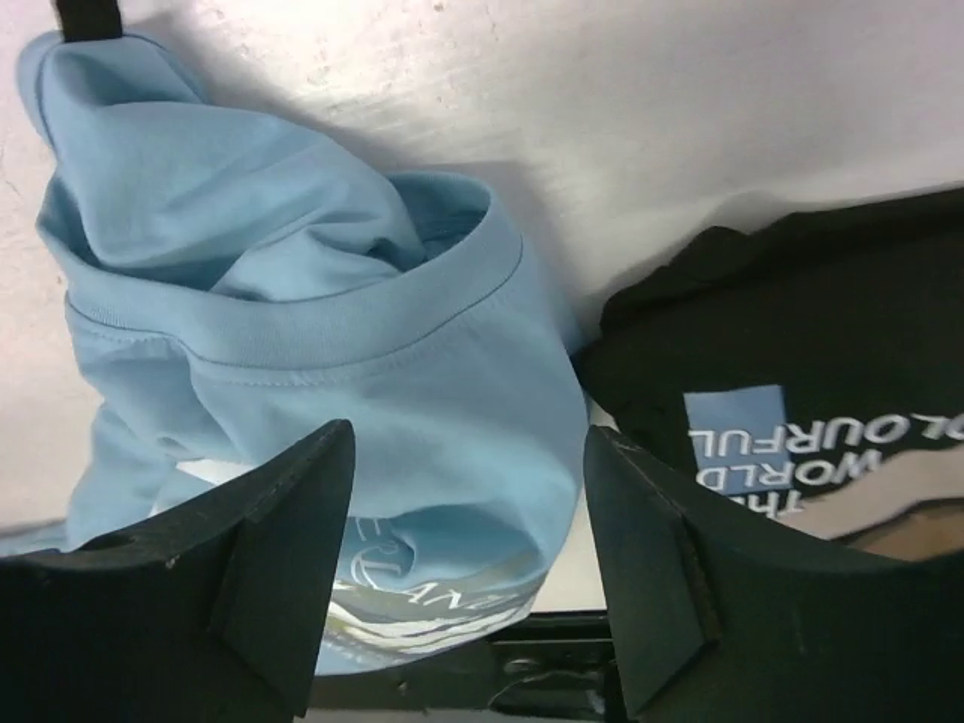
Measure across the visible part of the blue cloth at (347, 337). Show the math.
True size ~ 16.6 cm
Opposite edges: (81, 366), (567, 314)
Size in the image = sqrt((567 - 81)**2 + (366 - 314)**2) = 489 px
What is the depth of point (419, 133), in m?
0.18
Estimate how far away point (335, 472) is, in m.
0.13
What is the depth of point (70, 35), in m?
0.17
